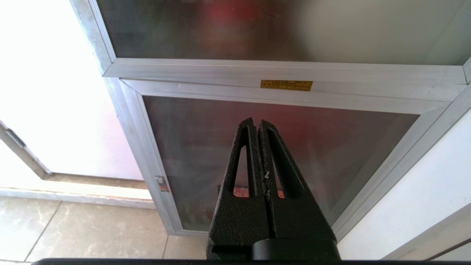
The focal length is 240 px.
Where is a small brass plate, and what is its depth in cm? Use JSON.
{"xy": [286, 85], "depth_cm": 41.2}
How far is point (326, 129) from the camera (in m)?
0.496
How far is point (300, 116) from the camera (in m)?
0.471
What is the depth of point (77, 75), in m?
0.729
